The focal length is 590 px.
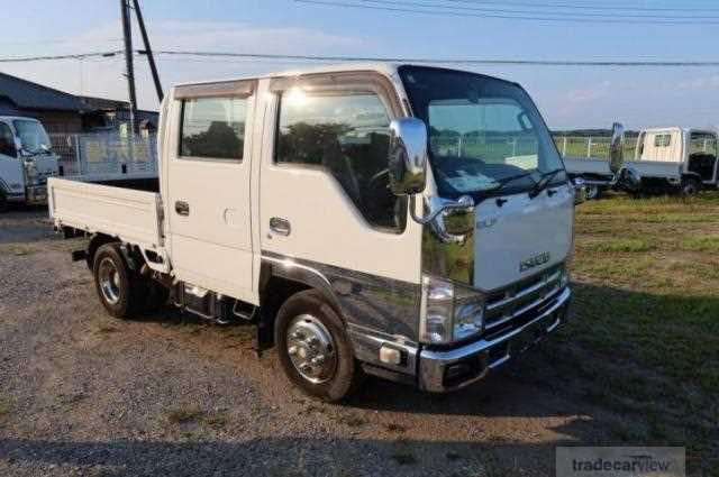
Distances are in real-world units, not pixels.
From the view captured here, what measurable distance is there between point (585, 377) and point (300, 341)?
86.5 inches

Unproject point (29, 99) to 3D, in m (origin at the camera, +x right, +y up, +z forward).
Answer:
(-17.39, 7.35, 30.95)

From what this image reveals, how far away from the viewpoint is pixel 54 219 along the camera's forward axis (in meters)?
6.66

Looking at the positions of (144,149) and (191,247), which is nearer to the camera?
(191,247)

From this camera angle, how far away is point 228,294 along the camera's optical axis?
14.7 feet

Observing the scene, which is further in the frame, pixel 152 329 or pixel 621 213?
pixel 621 213

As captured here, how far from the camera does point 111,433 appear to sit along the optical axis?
369cm

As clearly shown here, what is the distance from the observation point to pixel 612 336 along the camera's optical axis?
5.27 m

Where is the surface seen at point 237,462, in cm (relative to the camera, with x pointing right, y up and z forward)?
(-70, -129, 336)

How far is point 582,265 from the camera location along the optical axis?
805 cm

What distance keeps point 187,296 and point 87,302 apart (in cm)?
214

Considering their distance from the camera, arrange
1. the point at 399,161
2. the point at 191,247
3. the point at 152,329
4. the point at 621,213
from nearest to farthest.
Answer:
the point at 399,161 < the point at 191,247 < the point at 152,329 < the point at 621,213

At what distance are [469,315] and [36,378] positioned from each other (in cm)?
338

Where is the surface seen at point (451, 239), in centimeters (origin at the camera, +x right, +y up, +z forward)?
(49, -1, 315)

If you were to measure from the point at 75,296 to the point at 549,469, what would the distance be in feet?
17.9

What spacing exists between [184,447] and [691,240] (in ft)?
30.5

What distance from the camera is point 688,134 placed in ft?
57.2

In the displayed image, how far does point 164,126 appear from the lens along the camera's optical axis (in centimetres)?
481

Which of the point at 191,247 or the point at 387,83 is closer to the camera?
the point at 387,83

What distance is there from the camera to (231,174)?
4184 mm

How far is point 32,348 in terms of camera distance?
5.11 metres

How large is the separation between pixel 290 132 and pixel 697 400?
11.0ft

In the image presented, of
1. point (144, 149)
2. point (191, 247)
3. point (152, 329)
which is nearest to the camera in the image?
point (191, 247)
